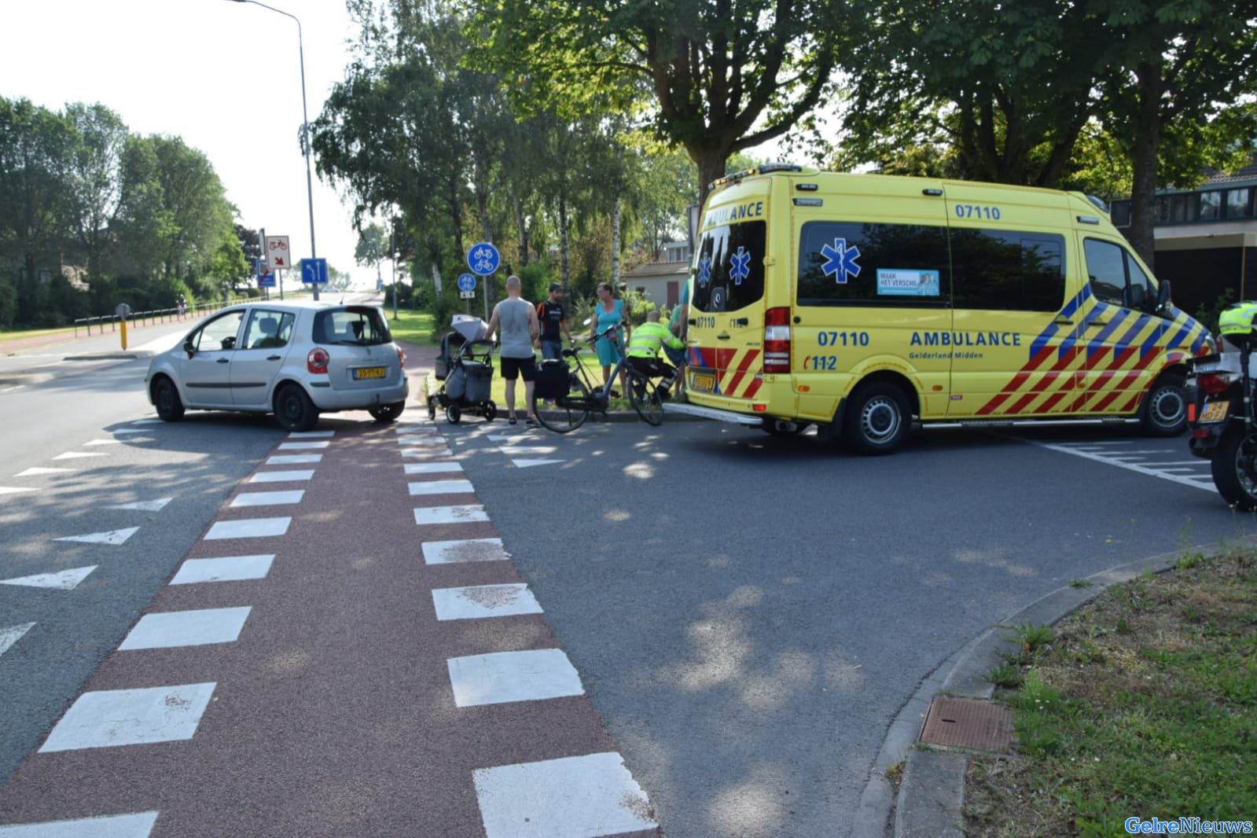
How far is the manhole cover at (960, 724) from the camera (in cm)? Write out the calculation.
Opposite edges: (925, 721), (1012, 729)
Actual size ≈ 33.6 cm
Size in pixels = √((1012 - 925)² + (729 - 721)²) = 87 px
Focal length ≈ 990 px
Depth = focal length × actual size / size in pixels = 990 × 33.6 / 87 = 382.3 cm
